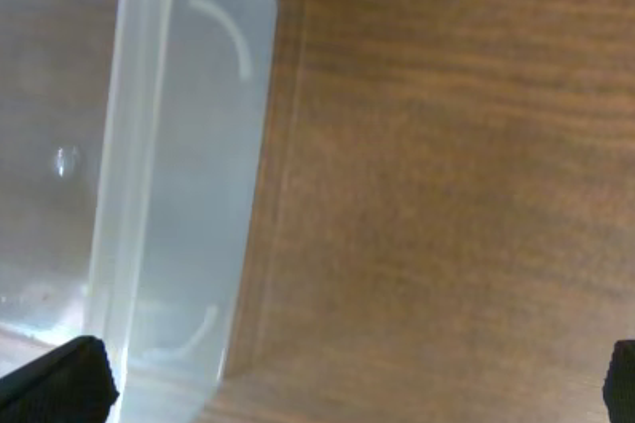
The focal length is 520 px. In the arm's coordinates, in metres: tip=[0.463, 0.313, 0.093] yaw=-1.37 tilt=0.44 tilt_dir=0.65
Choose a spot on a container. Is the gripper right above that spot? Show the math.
Container: at (61, 8)
Spot straight below the gripper: (407, 259)
Error right in the picture ~ -0.147 m
Error up in the picture ~ 0.099 m
Picture right, in the arm's axes = (cos(yaw), sin(yaw)) = (cos(-1.37), sin(-1.37)) = (0.199, -0.980)
Picture up, in the arm's axes = (-sin(yaw), cos(yaw)) = (0.980, 0.199)
Move = error right * picture right + error up * picture up = -0.147 * (0.199, -0.980) + 0.099 * (0.980, 0.199) = (0.068, 0.164) m
Target = tip + move = (0.463, 0.313) + (0.068, 0.164) = (0.531, 0.477) m
Distance to move = sqrt(0.068**2 + 0.164**2) = 0.178 m
Lined up (within 0.02 m)? 0.178 >= 0.02, so no
